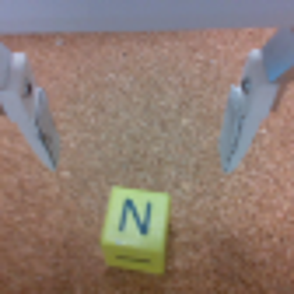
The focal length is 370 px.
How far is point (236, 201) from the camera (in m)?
0.25
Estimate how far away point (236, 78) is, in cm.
31.5
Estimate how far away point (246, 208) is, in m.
0.25
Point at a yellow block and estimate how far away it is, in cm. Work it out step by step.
Pixel: (134, 225)
Edge pixels: (130, 269), (140, 189)
Span in the image = sqrt((140 - 130)^2 + (269 - 189)^2) = 81 px
True span ≈ 4.7 cm
Distance from the camera = focal length * true span / span in the image = 370 * 4.7 / 81 = 21.5 cm
